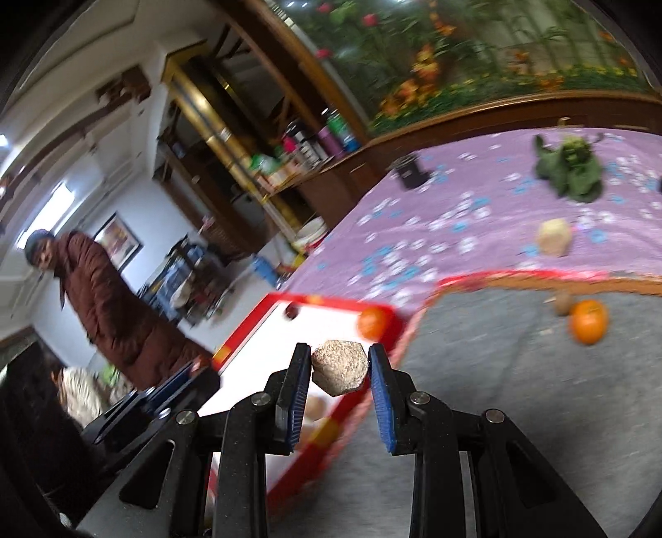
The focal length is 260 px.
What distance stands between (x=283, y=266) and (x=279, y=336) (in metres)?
2.158

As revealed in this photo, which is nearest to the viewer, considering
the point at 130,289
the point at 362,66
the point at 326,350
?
the point at 326,350

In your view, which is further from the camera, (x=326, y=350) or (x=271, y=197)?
(x=271, y=197)

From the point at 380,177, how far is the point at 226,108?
61.52 inches

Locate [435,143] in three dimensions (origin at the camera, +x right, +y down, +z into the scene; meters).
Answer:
(0.515, -0.744, 1.121)

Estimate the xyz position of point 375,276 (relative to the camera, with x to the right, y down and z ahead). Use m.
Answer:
(0.052, -0.011, 0.345)

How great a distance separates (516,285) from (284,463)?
10.50 inches

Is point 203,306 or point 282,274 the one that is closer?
point 282,274

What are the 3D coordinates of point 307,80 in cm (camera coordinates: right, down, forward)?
(-20.8, -139.5, 131.3)

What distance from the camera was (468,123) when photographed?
92.3cm

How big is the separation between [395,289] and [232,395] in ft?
0.855

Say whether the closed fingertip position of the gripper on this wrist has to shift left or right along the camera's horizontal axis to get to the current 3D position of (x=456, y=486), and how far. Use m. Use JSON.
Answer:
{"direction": "right", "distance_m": 0.027}

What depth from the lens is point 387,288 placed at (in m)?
0.313

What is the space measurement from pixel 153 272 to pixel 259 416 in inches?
206.50

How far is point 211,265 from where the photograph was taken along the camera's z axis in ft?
10.403

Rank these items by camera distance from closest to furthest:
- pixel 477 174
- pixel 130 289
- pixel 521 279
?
pixel 521 279 → pixel 477 174 → pixel 130 289

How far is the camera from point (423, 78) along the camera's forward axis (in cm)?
89.7

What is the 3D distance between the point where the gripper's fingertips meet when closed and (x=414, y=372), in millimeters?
104

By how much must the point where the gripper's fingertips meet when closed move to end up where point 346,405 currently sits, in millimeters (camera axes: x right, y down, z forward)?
(6, 65, 68)

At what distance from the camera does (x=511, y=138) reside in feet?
1.345

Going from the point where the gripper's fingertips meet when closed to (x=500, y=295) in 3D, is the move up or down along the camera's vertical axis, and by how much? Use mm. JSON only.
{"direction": "up", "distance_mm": 26}

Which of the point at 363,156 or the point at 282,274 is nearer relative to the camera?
the point at 363,156

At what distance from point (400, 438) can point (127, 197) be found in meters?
5.750

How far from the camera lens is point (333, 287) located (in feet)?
1.269

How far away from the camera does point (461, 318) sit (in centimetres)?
20.9

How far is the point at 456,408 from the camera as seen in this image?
6.19 inches

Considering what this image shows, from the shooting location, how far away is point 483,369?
166 millimetres
